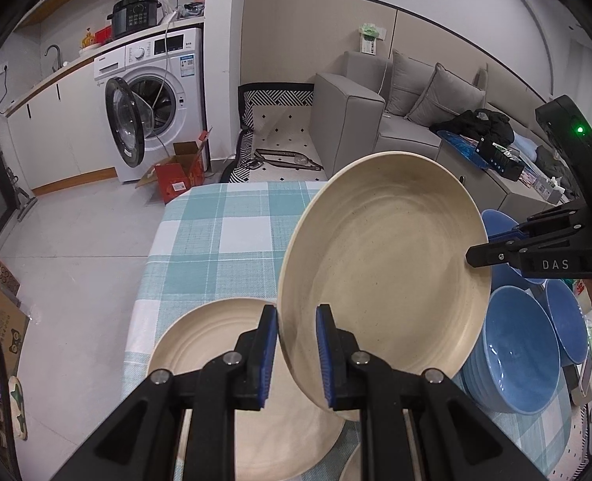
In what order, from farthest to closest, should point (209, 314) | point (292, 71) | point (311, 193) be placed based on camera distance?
1. point (292, 71)
2. point (311, 193)
3. point (209, 314)

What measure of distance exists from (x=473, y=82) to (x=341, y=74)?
49.02 inches

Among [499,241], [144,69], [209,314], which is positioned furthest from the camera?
[144,69]

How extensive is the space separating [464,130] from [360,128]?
0.74m

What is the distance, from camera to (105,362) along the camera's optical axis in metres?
0.54

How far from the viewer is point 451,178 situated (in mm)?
161

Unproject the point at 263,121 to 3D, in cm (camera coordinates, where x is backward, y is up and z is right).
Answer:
(-160.2, 87.1, -23.6)

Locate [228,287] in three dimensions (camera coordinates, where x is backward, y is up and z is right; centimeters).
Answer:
(-28.7, -5.7, -8.3)

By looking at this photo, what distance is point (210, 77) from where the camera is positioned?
917mm

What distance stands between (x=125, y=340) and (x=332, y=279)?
0.82 meters

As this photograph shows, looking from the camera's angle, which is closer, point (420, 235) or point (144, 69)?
point (420, 235)

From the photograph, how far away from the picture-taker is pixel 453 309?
0.17 m

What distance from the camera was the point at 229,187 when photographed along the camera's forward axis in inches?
16.99

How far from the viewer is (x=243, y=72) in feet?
4.38

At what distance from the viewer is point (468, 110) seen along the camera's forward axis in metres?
1.06

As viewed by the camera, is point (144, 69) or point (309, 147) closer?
point (144, 69)

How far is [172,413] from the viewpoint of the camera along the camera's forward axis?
0.06 m

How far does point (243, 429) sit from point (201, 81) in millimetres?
1294

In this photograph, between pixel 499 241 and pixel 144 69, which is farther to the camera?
pixel 144 69

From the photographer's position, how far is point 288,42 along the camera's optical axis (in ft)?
3.92

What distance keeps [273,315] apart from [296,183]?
37.8cm

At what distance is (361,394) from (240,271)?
258mm

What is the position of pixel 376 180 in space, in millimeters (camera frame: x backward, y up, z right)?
(-155, 41, 55)
